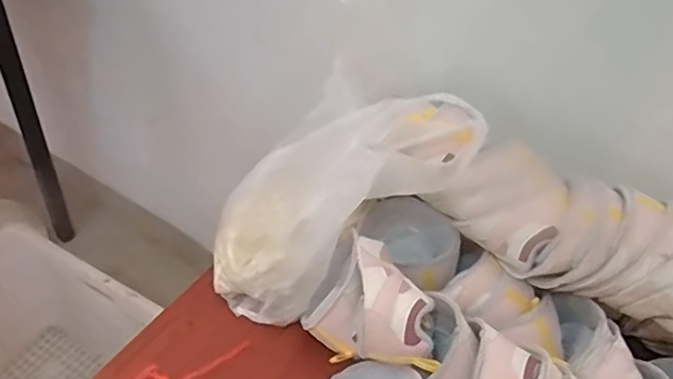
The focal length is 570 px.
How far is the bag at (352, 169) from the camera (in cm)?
60.4
